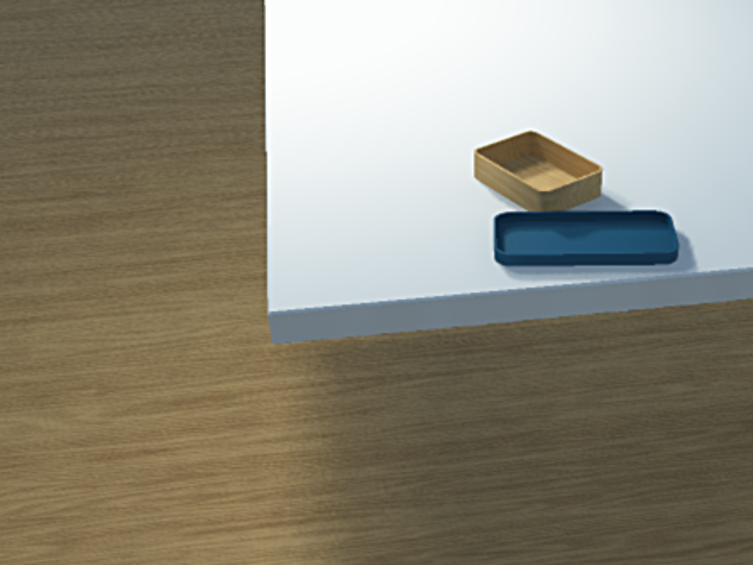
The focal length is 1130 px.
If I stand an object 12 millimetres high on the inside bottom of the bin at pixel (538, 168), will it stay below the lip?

yes

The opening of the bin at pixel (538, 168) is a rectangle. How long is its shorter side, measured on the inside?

67 millimetres

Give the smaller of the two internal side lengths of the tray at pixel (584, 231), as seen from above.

64 millimetres

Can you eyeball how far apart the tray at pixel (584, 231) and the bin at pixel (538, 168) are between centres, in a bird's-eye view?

106 millimetres

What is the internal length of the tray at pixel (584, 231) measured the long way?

141 millimetres

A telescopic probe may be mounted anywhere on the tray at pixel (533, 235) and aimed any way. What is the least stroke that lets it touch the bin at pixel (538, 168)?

8 millimetres

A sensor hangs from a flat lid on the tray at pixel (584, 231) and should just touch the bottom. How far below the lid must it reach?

9 millimetres

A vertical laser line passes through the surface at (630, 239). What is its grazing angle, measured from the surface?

90 deg

